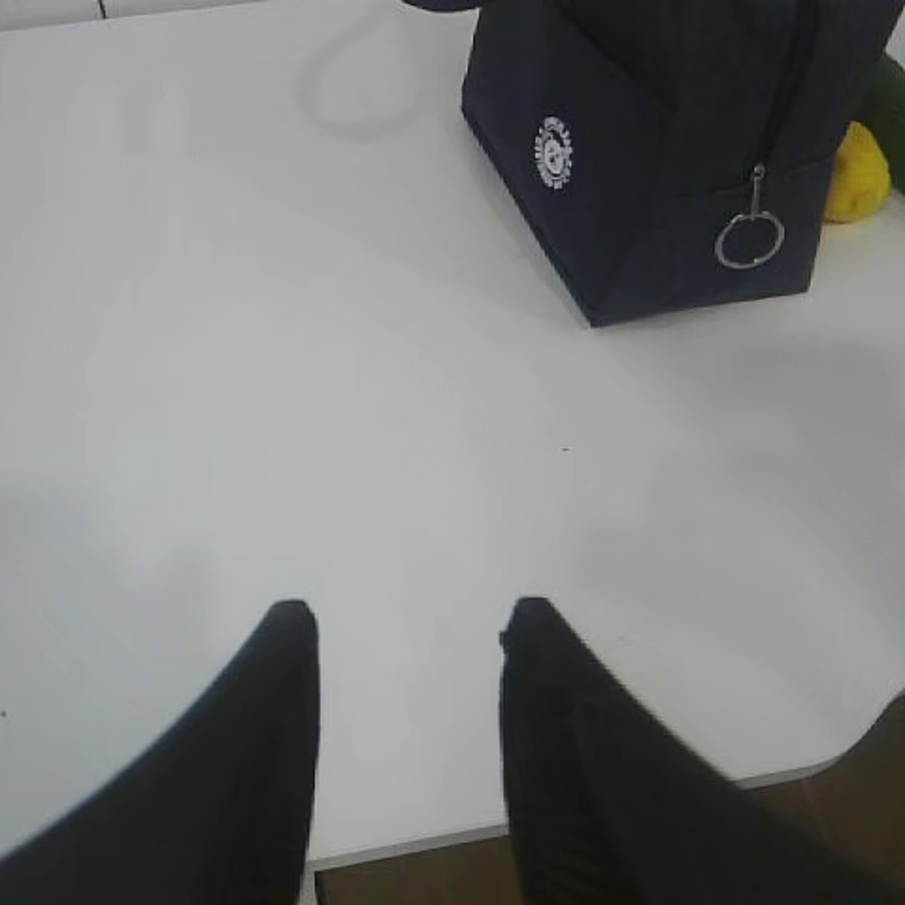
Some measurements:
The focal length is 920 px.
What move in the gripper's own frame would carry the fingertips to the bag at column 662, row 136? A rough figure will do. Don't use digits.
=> Ten centimetres right / five centimetres up / twenty-seven centimetres forward.
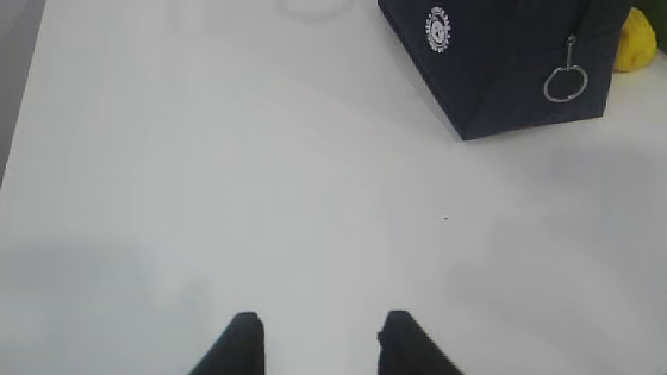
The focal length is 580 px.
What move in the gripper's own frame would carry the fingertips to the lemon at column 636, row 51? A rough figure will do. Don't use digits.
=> Twenty-three centimetres right / two centimetres up / thirty-four centimetres forward.
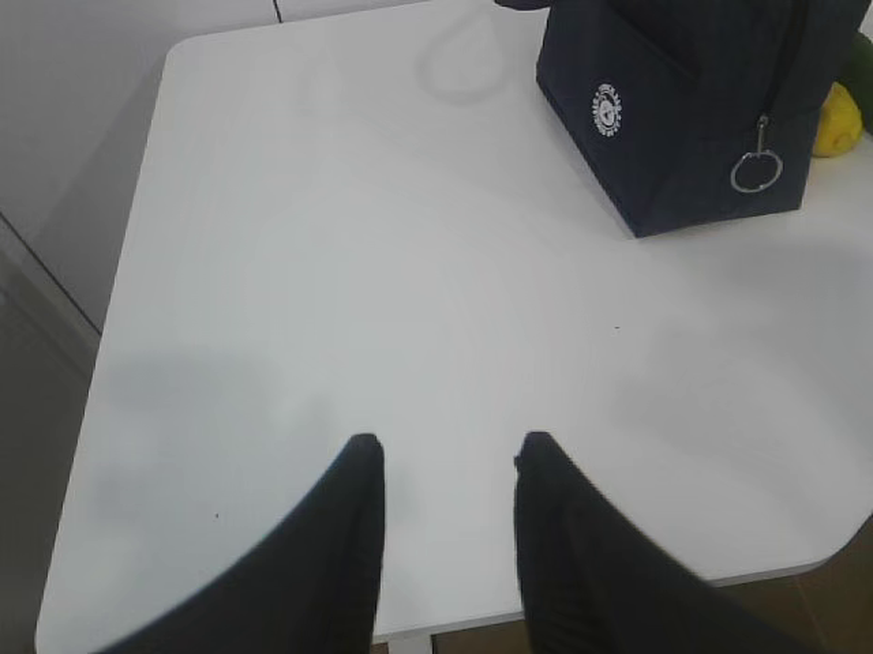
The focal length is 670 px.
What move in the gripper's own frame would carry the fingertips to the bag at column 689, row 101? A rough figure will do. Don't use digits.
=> Thirteen centimetres right / five centimetres up / twenty-six centimetres forward.
